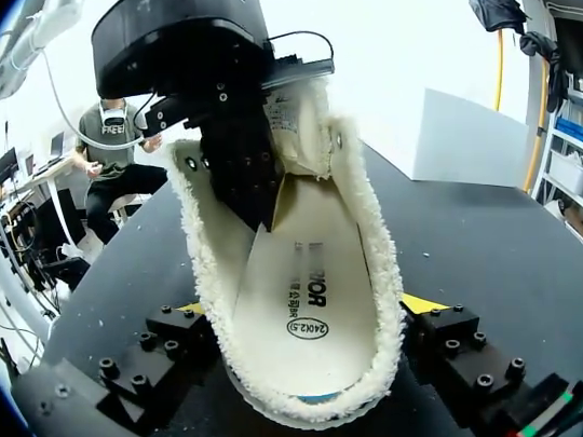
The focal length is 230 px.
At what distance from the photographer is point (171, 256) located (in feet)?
0.562

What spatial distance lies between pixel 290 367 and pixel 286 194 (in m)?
0.124

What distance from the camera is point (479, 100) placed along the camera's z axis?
3.497 ft

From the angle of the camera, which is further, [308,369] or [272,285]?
[272,285]

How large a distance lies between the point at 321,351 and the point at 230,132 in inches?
4.86

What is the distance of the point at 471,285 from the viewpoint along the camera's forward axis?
128mm

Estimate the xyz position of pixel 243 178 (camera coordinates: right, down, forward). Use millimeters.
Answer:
(-31, -25, 142)

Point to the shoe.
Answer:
(373, 273)

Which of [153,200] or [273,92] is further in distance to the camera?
[153,200]

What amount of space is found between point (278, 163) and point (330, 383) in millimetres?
129

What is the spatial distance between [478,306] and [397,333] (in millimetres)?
99

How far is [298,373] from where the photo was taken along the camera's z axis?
6.9 cm

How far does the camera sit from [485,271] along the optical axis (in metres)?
0.136

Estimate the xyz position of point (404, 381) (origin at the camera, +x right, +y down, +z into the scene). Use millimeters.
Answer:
(54, 83, 82)

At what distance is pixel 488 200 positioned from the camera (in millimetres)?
248

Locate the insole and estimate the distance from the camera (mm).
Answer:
(303, 317), 93 mm

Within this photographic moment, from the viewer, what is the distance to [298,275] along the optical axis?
0.382 ft

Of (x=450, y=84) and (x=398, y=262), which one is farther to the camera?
(x=450, y=84)

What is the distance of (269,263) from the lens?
12.6 centimetres
